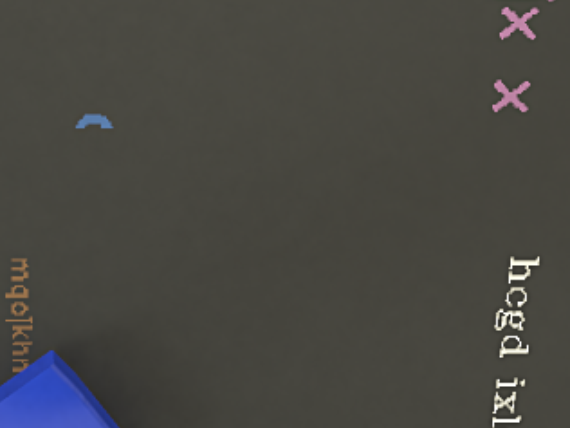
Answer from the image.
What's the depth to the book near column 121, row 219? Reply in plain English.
The distance between the lens and the book near column 121, row 219 is 177 mm.
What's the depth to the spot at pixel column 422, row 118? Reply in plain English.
The distance between the lens and the spot at pixel column 422, row 118 is 185 mm.
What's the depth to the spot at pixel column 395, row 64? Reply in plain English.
The distance between the lens and the spot at pixel column 395, row 64 is 182 mm.
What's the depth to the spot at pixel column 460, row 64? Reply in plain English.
The distance between the lens and the spot at pixel column 460, row 64 is 184 mm.
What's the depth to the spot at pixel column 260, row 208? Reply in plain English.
The distance between the lens and the spot at pixel column 260, row 208 is 182 mm.
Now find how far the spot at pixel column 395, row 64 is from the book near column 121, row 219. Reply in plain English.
The spot at pixel column 395, row 64 lies at a distance from the book near column 121, row 219 of about 52 mm.
